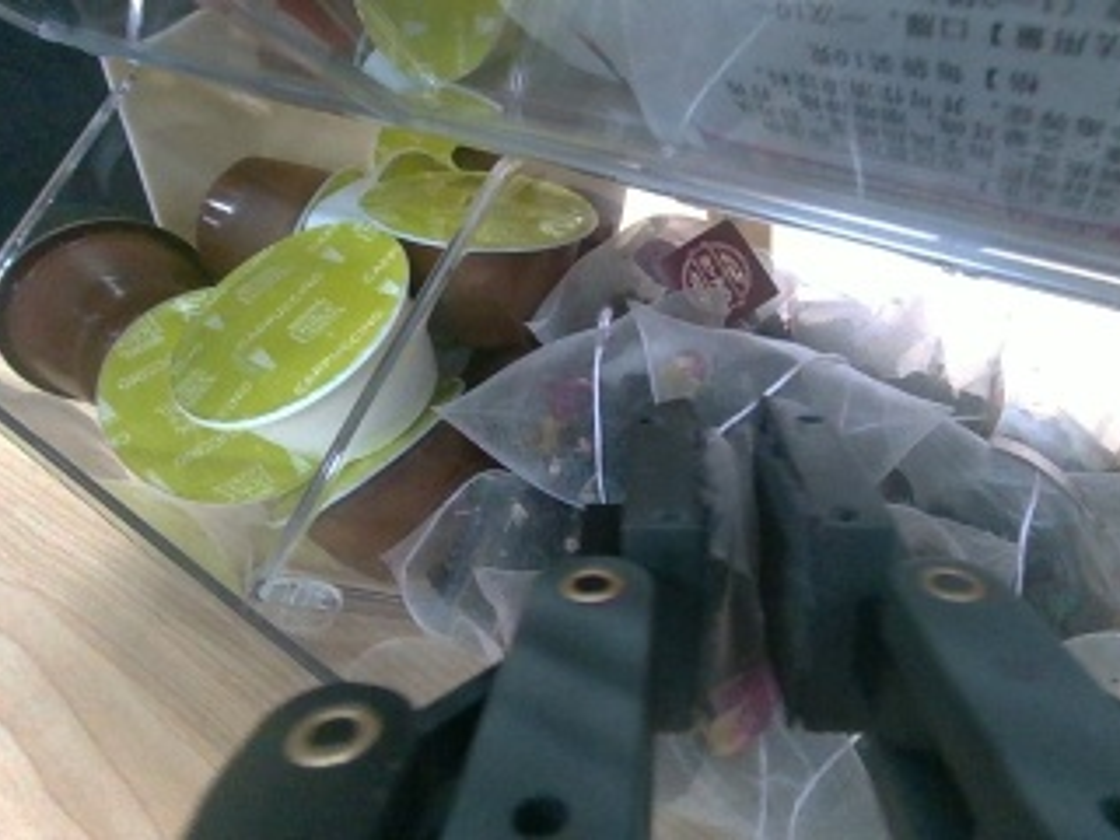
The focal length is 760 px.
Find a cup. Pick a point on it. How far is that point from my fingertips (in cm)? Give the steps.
Where the fingertips would meet: at (720, 463), depth ≈ 11.2 cm
Cup: at (106, 267), depth ≈ 18.9 cm
Ahead = object depth - fingertip depth = 18.9 - 11.2 = 7.7 cm
Right of the fingertips ≈ -14.8 cm
Down from the fingertips ≈ -4.5 cm
Total distance = sqrt(ahead^2 + right^2 + down^2) = sqrt(7.7^2 + (-14.8)^2 + (-4.5)^2) = 17.3 cm
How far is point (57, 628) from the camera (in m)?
0.22
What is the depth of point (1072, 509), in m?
0.13
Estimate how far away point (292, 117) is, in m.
0.21
